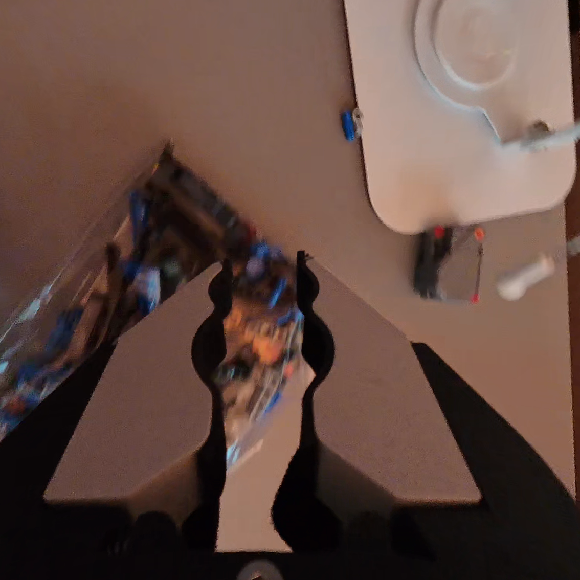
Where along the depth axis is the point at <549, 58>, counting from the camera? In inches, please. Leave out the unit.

11.9

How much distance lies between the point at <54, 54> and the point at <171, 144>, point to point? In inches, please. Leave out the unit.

2.8

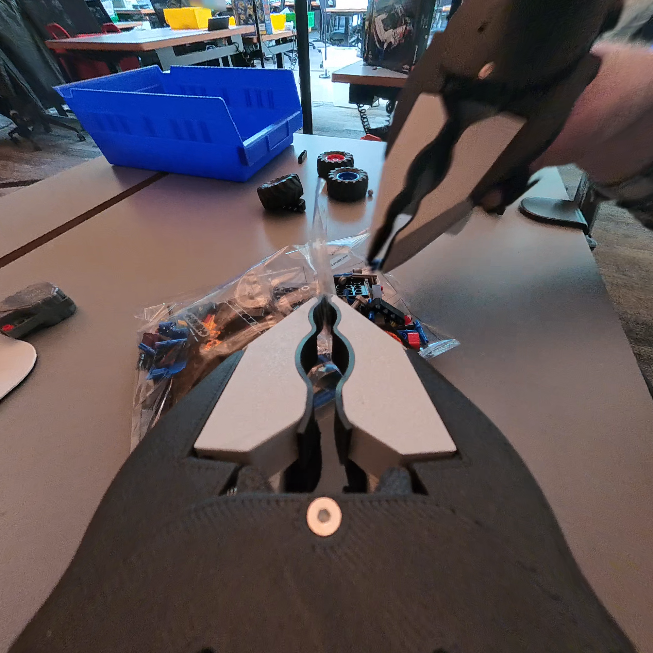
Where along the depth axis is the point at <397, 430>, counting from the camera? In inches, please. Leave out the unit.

2.7

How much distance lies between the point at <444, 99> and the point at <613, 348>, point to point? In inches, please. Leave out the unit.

8.7

